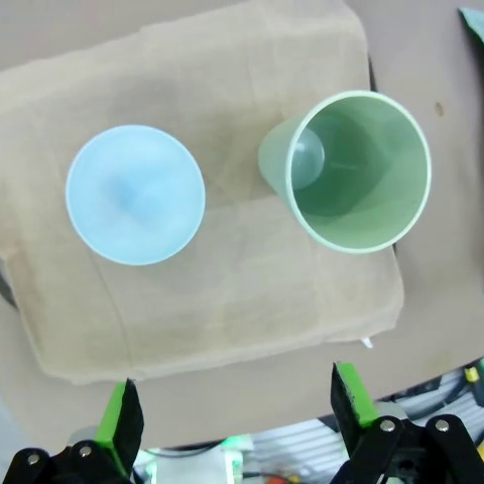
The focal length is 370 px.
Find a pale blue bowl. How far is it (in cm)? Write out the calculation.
Pixel: (135, 196)
Edges: (135, 125), (135, 264)
Apparent size = 264 - 125 = 139 px
Real size ≈ 11.9 cm
Distance = focal length * real size / apparent size = 370 * 11.9 / 139 = 31.7 cm
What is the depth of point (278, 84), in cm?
31.3
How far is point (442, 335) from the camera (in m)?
0.453
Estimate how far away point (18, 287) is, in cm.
34.2
